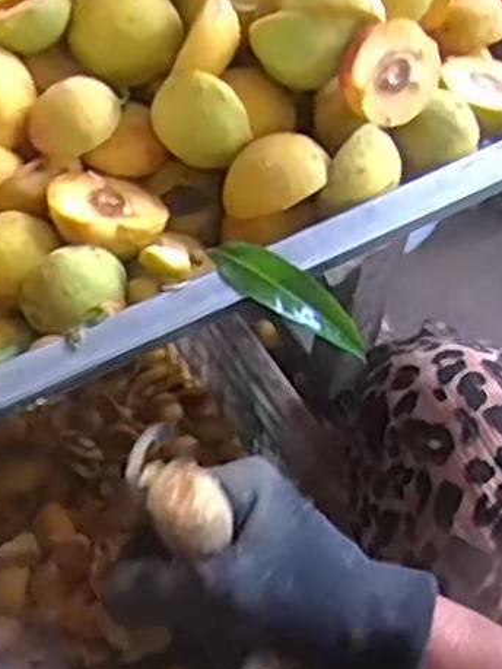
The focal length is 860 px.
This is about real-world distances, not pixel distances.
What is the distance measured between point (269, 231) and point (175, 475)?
0.614 ft

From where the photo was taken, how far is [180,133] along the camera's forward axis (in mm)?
471

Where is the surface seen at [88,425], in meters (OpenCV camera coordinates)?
(-0.137, 0.077, 0.723)

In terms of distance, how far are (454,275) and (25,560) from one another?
22.11 inches

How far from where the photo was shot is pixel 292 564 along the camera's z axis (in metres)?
0.340

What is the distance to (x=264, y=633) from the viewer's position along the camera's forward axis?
13.10 inches

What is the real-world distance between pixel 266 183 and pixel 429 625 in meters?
0.237

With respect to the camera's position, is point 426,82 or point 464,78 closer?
point 426,82

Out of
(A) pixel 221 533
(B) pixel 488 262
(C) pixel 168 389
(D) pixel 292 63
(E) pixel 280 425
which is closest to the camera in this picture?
(A) pixel 221 533

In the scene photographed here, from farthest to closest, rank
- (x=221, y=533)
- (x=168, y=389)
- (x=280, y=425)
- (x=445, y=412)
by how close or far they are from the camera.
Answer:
(x=168, y=389), (x=280, y=425), (x=445, y=412), (x=221, y=533)

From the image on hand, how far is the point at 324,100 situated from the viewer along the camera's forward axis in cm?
49.4

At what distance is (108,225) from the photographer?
44.7cm

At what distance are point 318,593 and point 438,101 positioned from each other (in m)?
0.284

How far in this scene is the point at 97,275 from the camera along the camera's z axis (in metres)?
0.437

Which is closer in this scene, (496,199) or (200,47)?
(200,47)

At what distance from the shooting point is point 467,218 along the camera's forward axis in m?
0.981

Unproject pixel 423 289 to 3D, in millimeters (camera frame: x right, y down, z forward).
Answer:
(195, -50, 973)

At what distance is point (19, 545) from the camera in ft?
2.123

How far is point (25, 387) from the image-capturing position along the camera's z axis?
41.1cm

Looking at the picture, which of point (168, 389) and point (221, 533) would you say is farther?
point (168, 389)

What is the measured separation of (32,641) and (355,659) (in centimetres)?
37.9

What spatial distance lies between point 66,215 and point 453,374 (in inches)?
8.45

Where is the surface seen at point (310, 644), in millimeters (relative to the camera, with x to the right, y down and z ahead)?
(23, 120, 330)
